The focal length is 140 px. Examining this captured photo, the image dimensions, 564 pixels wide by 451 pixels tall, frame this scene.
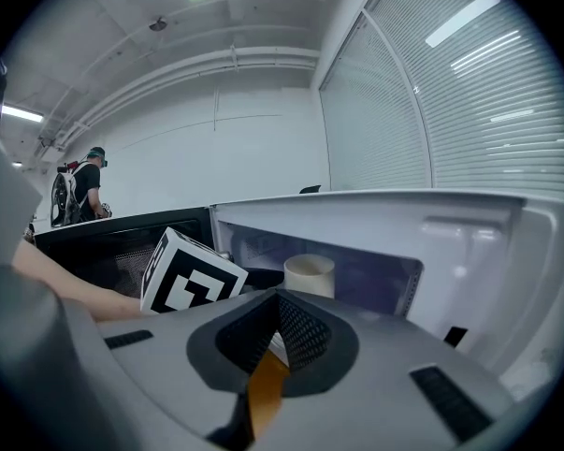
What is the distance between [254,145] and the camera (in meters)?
1.699

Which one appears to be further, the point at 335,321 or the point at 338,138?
the point at 338,138

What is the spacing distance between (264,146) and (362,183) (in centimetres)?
131.7

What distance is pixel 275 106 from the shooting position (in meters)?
1.642

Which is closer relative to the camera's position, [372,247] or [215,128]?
[372,247]

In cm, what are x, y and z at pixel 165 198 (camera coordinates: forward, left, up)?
(163.8, 166.2, 37.8)

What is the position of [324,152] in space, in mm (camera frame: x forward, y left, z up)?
(1604, -527, 909)

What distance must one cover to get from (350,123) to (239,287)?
57.57 inches

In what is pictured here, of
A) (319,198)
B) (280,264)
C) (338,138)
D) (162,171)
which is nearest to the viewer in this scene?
(319,198)

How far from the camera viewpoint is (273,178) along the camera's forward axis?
1.783 metres

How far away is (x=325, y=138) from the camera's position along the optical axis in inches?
59.64

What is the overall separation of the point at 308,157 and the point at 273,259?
5.708 feet

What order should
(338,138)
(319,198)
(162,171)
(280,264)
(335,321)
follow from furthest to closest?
(162,171) > (338,138) > (280,264) > (319,198) > (335,321)

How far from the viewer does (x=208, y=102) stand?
1511 millimetres

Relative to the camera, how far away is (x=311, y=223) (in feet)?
0.318

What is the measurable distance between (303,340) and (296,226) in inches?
3.10

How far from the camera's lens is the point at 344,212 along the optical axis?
0.256ft

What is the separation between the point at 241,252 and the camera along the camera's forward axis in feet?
1.046

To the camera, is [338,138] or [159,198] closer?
[338,138]

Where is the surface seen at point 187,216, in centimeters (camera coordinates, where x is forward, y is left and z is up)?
(22.6, 17.1, 1.6)

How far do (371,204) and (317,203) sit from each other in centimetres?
3.4

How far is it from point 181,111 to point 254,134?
1.236 m

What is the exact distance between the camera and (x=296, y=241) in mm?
442
